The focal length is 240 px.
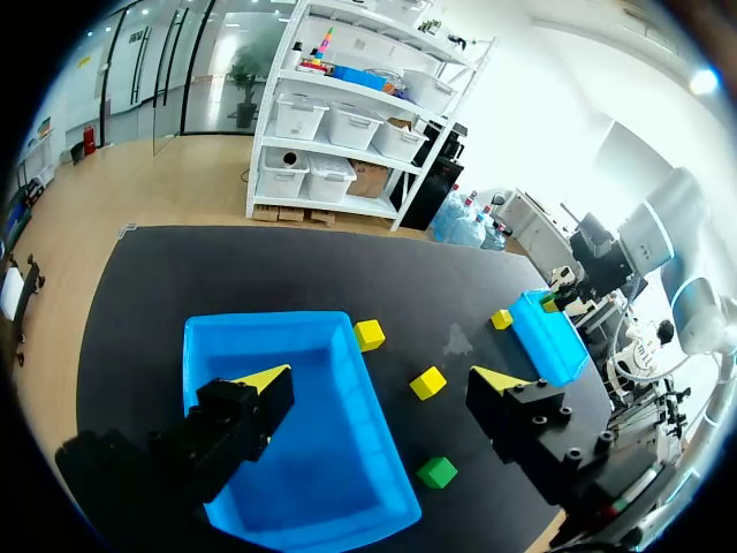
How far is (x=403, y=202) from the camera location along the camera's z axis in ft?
5.680

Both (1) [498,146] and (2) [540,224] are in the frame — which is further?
(2) [540,224]

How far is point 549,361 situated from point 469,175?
2609 millimetres

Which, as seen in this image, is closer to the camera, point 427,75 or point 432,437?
point 432,437

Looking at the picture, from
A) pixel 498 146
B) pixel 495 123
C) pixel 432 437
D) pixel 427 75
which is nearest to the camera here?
pixel 432 437

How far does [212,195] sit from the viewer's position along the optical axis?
1395mm

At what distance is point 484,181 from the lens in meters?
2.582

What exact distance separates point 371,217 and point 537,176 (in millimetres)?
2581

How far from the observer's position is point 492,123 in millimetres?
2039

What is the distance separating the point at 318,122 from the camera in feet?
3.579

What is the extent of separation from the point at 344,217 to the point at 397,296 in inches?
60.05

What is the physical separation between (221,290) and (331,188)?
1329 millimetres

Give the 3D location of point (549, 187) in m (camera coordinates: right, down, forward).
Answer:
(2.481, -1.372, 2.701)

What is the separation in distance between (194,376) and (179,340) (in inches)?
3.41

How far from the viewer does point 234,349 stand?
22.5cm

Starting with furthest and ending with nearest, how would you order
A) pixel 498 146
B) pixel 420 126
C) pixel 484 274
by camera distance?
pixel 498 146 > pixel 420 126 > pixel 484 274

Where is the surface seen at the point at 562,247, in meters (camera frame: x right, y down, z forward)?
(2.324, -0.435, 2.421)

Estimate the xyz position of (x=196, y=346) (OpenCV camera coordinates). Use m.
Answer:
(-0.181, 0.064, 0.183)

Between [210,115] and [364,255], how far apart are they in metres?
3.084

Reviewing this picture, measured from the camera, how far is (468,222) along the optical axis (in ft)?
5.672

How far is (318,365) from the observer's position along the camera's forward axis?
27.0 centimetres

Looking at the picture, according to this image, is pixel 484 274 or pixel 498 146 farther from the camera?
pixel 498 146

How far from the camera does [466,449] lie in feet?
0.844
